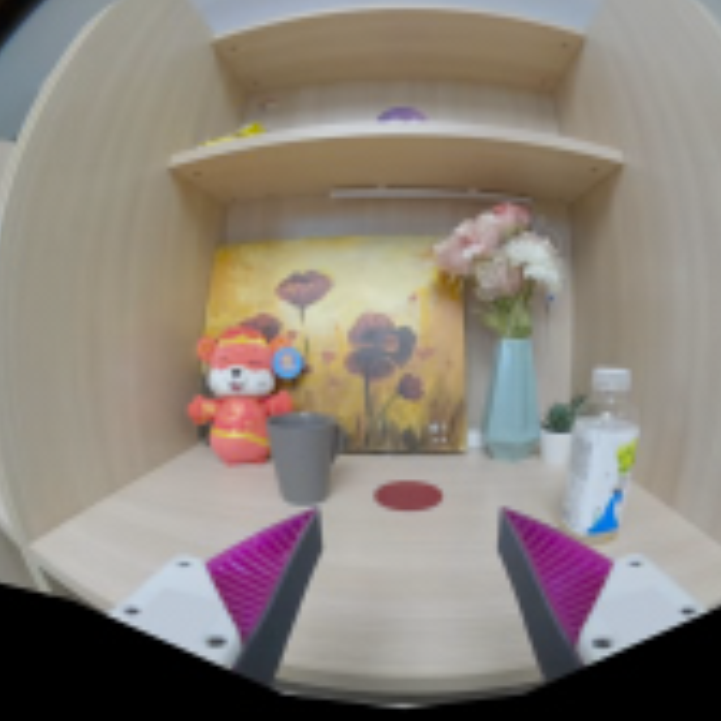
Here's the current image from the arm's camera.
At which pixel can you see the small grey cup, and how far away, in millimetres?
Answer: column 306, row 452, 428 millimeters
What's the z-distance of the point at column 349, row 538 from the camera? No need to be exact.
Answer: 363 millimeters
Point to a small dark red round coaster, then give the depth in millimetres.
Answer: column 409, row 495, 462 millimeters
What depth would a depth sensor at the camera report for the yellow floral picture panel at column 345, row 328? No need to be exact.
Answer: 669 millimeters
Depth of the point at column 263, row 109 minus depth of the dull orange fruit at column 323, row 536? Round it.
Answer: Not in the image
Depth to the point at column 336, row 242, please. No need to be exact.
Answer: 700 millimeters
